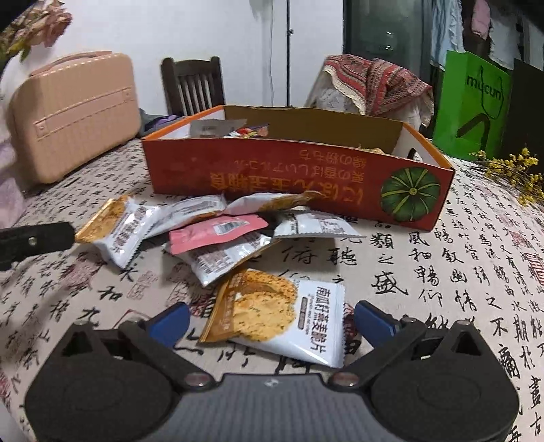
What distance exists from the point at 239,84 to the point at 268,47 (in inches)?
19.67

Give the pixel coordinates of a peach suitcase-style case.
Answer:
(71, 112)

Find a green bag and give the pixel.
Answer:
[473, 102]

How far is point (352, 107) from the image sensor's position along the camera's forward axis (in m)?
0.939

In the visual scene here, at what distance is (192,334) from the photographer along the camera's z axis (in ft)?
0.473

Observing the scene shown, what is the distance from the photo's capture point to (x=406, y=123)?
1.089 feet

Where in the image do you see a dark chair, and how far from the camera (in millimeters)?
(194,85), 882 millimeters

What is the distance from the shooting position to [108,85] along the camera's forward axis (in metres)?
0.380

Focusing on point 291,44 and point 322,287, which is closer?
point 322,287

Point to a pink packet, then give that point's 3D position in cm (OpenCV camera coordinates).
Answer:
(218, 231), at (-3.9, -1.0, 17.7)

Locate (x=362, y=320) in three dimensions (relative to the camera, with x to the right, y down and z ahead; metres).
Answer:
(0.046, 0.038, 0.119)

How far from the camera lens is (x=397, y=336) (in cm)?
7.5

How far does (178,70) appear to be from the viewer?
0.745 meters

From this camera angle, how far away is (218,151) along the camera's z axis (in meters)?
0.229

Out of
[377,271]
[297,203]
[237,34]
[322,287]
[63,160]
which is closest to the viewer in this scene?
[322,287]

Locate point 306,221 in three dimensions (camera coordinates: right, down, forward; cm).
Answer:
(2.6, -1.8, 19.3)

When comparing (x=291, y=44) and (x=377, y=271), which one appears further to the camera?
(x=291, y=44)

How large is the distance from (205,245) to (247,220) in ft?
0.119

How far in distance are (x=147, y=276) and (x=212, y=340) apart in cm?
8.5

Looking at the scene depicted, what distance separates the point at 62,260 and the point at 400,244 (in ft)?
1.088

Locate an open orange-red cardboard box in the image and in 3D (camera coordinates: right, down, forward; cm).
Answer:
(272,177), at (0.0, -6.5, 23.5)

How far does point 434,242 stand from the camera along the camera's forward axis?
0.692 ft
